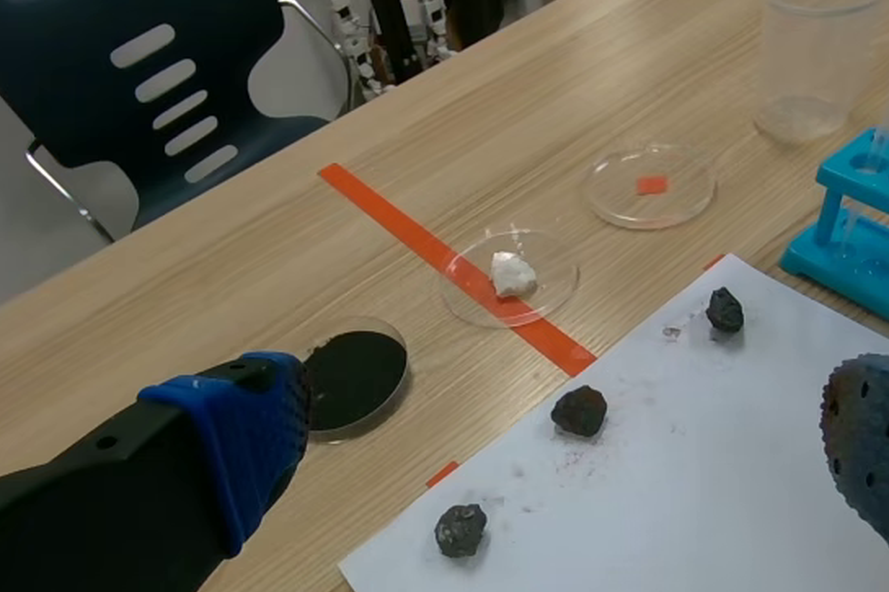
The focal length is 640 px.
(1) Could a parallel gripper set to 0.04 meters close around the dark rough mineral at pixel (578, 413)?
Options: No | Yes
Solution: Yes
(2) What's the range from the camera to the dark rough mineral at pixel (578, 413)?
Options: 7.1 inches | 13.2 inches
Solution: 13.2 inches
